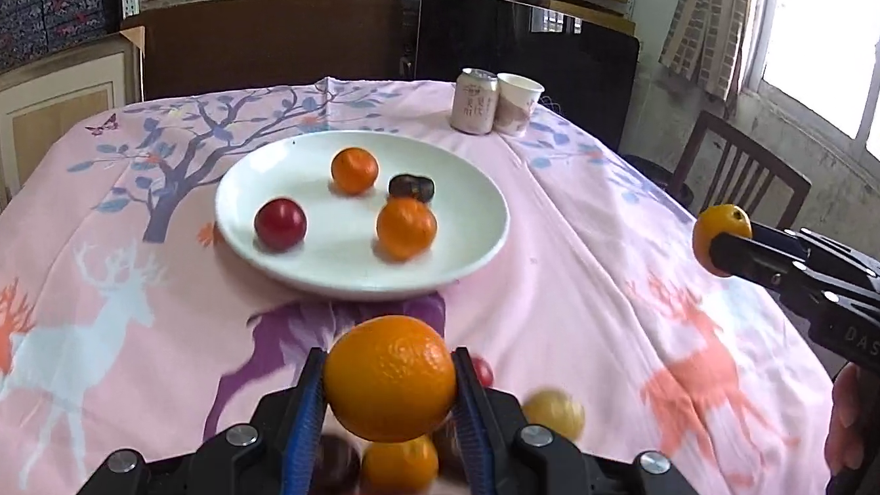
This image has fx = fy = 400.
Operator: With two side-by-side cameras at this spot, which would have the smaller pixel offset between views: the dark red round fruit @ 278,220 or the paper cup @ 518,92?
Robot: the paper cup
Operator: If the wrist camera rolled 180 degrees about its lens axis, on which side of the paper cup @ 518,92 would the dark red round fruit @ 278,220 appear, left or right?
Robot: right
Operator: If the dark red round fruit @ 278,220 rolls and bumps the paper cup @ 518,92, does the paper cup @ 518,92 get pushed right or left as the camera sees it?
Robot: right
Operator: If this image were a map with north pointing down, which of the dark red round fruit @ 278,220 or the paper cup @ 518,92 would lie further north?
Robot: the dark red round fruit
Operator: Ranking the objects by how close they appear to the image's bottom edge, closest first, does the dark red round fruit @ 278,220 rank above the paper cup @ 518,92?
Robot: yes
